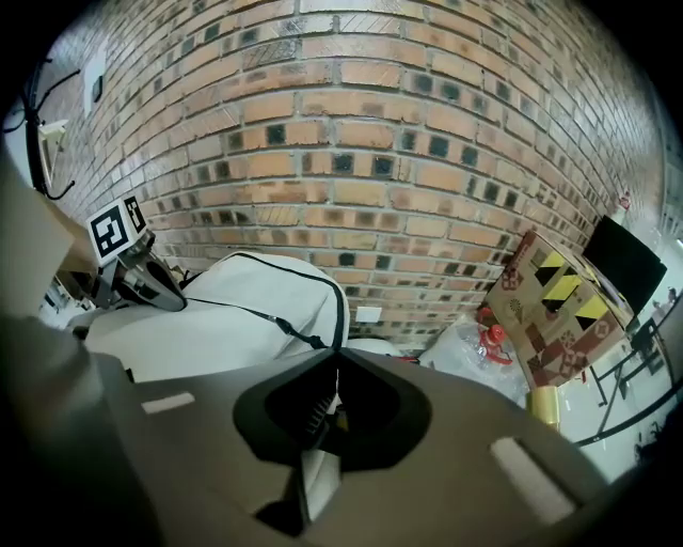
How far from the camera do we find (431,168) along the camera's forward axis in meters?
0.278

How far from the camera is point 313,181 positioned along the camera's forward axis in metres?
0.317

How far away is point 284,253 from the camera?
44.2 cm

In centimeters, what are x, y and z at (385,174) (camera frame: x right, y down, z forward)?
(9.2, -19.8, 29.9)

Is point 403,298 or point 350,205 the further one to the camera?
point 403,298

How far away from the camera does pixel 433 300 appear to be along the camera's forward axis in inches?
20.74

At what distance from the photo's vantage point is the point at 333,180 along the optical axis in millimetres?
313

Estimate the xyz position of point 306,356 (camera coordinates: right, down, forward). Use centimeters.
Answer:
(-2.2, 5.4, 9.4)

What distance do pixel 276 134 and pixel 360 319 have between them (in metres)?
0.619

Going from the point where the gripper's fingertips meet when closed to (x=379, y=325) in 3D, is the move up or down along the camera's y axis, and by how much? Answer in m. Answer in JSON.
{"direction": "down", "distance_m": 0.171}

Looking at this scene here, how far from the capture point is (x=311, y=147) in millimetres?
273

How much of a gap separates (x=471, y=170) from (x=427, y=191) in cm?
11.7

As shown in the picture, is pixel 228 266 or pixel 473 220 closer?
pixel 228 266

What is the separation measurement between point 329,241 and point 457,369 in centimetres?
60.8

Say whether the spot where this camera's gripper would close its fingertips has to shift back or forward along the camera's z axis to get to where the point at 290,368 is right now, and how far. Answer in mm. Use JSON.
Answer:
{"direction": "back", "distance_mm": 32}

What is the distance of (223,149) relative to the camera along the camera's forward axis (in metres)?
0.264

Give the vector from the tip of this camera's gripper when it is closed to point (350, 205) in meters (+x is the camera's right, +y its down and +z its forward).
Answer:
(0.028, -0.199, 0.241)

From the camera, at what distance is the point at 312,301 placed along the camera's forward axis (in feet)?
0.666

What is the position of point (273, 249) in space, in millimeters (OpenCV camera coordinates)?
(-190, -59, 435)

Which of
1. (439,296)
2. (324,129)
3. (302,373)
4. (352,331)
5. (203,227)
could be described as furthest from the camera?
(352,331)

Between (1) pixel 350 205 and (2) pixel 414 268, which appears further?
(2) pixel 414 268

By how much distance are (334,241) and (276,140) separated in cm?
26.6

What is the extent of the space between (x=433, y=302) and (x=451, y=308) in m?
0.100

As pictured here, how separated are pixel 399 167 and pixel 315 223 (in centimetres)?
22.7

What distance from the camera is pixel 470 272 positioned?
17.33 inches

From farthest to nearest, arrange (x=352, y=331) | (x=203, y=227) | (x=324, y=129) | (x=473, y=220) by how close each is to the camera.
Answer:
(x=352, y=331)
(x=203, y=227)
(x=473, y=220)
(x=324, y=129)

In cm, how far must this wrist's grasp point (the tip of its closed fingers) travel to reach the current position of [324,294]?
11.2
